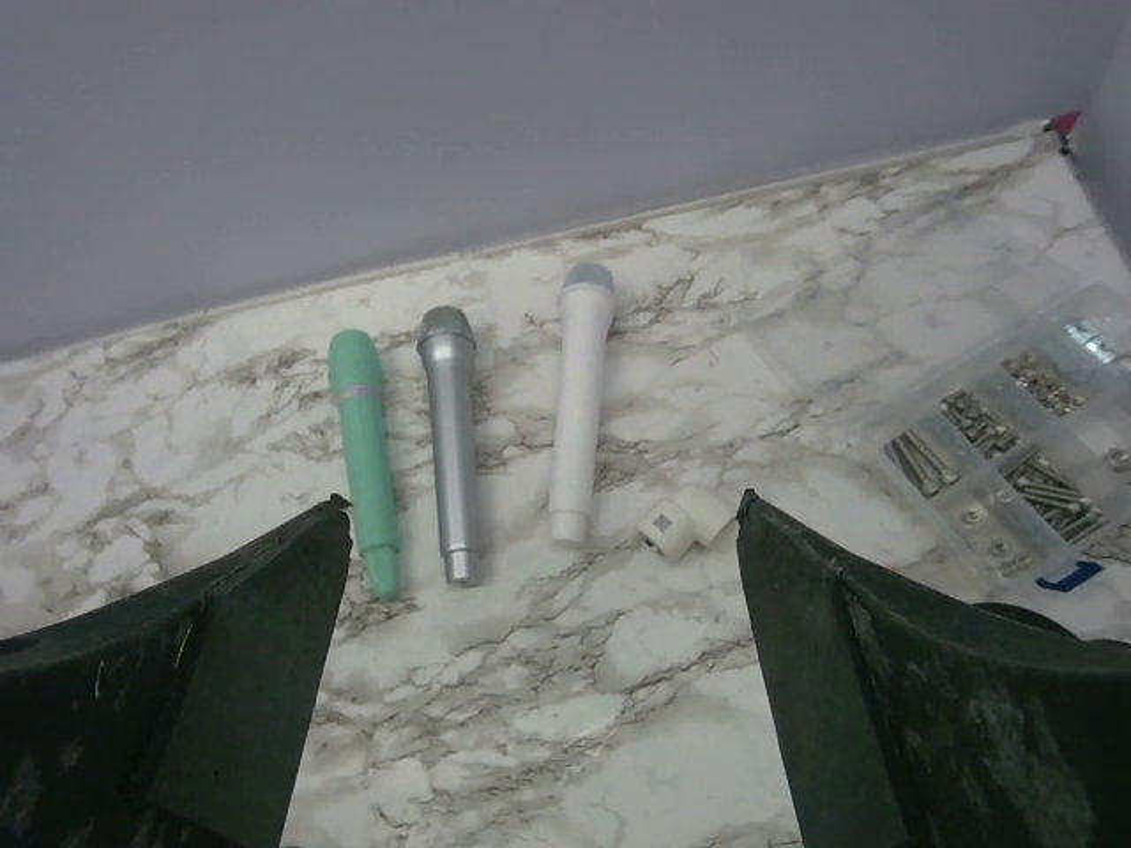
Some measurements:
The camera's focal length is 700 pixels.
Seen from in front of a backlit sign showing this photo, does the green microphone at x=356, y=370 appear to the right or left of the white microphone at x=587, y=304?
left
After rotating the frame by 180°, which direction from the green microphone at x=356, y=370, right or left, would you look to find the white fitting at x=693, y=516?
left
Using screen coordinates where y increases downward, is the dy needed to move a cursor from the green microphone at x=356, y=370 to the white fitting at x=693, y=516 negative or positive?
positive
